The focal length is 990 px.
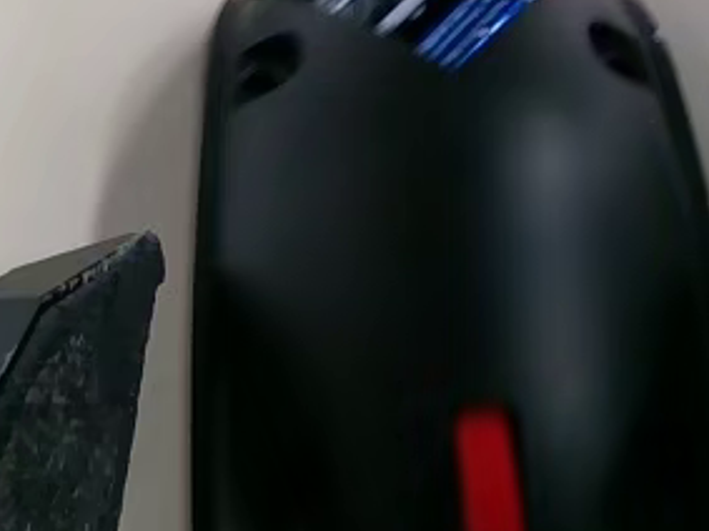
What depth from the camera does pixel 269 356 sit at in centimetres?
10.0

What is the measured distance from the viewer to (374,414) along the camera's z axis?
3.76 inches

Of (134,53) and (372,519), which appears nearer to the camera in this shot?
(372,519)

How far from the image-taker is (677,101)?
12.6 centimetres

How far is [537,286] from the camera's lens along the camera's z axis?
100 millimetres

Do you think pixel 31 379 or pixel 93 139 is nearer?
pixel 31 379

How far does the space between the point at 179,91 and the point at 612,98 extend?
6.1 cm

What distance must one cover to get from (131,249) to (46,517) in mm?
40

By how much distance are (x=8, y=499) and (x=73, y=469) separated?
0.034ft

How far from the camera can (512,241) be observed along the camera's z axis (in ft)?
0.335

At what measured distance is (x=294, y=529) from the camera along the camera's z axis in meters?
0.095

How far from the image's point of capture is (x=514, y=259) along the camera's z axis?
0.332ft

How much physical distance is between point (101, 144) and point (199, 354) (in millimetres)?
43

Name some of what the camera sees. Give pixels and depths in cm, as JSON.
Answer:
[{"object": "battery", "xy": [479, 8], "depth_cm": 11.8}]

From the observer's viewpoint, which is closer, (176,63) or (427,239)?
(427,239)

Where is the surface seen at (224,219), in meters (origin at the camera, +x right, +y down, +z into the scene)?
(-0.014, -0.005, 0.109)

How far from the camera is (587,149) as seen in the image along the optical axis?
0.358 feet

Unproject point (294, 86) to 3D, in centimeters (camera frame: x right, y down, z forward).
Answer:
(-0.7, -2.1, 11.4)
